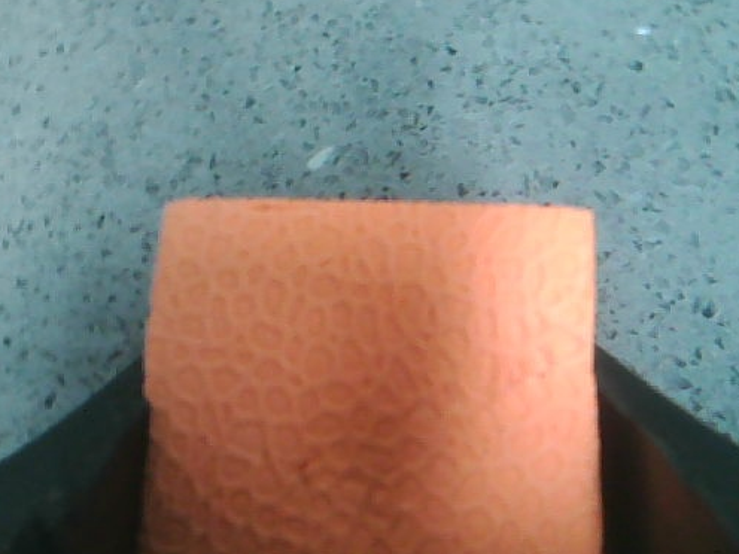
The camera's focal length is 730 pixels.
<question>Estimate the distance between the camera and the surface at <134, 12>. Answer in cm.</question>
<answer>17.9 cm</answer>
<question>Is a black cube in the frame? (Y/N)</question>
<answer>N</answer>
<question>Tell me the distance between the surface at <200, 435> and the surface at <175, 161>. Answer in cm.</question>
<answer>9.3 cm</answer>
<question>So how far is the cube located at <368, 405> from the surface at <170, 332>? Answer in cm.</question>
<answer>2.7 cm</answer>
